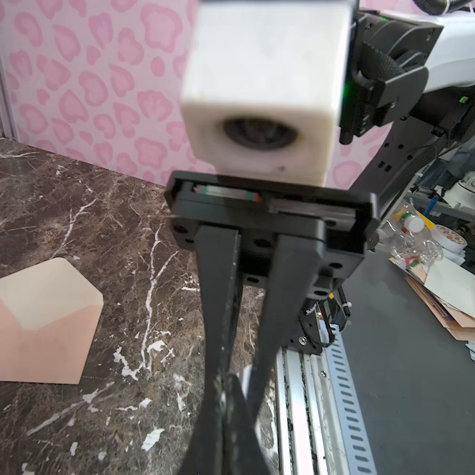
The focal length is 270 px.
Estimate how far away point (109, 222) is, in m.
0.547
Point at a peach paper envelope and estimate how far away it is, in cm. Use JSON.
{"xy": [16, 341], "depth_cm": 34.4}
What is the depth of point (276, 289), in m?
0.108
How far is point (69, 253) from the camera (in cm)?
46.7
